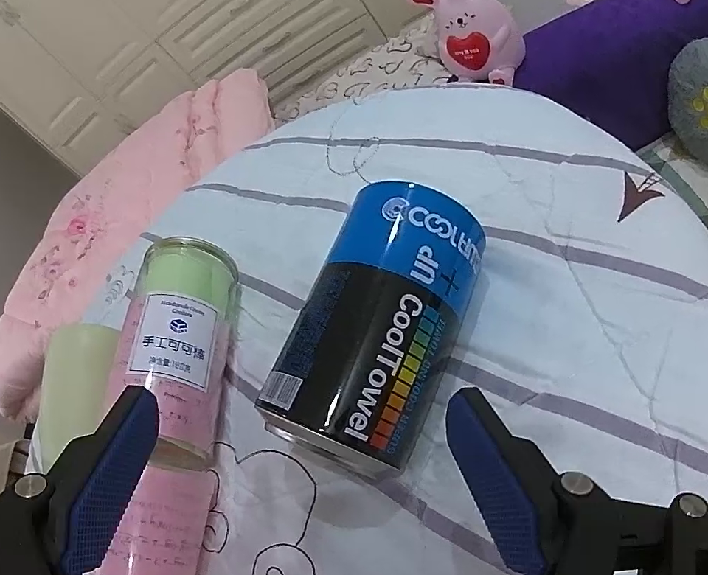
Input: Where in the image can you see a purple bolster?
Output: [639, 29]
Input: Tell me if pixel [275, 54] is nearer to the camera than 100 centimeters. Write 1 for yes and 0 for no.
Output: 0
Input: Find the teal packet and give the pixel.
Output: Not in view
